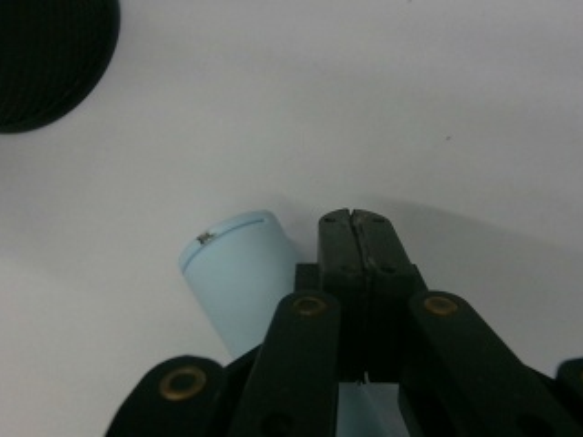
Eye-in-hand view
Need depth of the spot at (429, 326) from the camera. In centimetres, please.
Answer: 6.2cm
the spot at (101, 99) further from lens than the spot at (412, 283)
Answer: yep
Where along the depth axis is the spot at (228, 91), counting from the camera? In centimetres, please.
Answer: 14.1cm
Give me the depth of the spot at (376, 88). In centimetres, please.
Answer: 12.9cm
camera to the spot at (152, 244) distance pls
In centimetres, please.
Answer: 13.7cm
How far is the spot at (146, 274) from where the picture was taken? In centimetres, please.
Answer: 13.6cm
